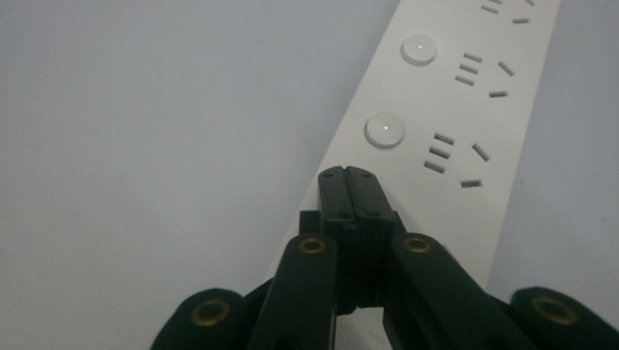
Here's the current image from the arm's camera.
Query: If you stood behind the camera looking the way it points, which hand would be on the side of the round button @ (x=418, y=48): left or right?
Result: right
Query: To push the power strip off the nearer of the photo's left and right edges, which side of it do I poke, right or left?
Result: left
